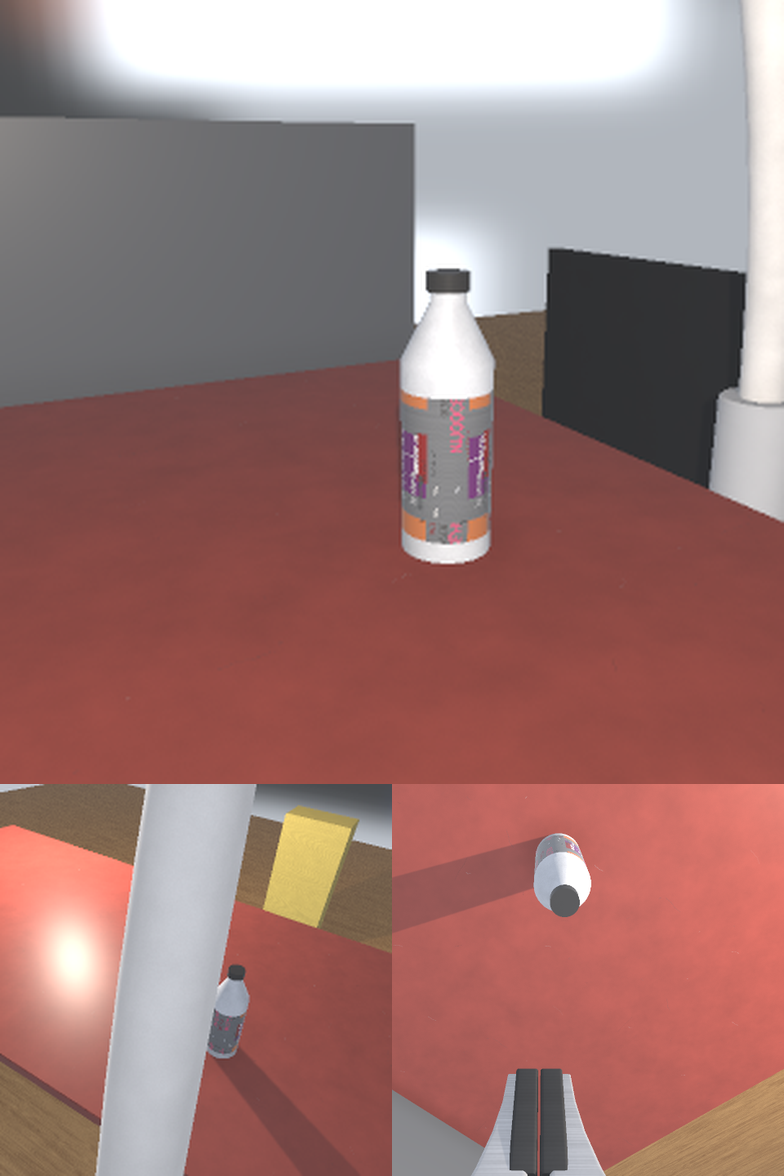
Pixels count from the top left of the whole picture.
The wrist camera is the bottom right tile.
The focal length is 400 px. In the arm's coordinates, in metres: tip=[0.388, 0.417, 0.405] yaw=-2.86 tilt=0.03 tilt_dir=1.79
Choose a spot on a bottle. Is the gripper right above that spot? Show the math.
Bottle: pixel (560, 874)
Spot straight below the gripper: (541, 824)
Gap right in the image ~ 0.020 m
Gap up in the image ~ -0.025 m
Image right, in the arm's axes = (cos(yaw), sin(yaw)) = (cos(-2.86), sin(-2.86)) = (-0.961, -0.278)
Image up, in the arm's axes = (-sin(yaw), cos(yaw)) = (0.278, -0.961)
Move = gap right * image right + gap up * image up = 0.020 * (-0.961, -0.278) + (-0.025) * (0.278, -0.961) = (-0.026, 0.018) m
Goal = tip + move = (0.388, 0.417) + (-0.026, 0.018) = (0.362, 0.435) m
Length of the move = sqrt((-0.026)**2 + 0.018**2) = 0.032 m
Lined up (within 0.02 m)? 0.032 >= 0.02, so no
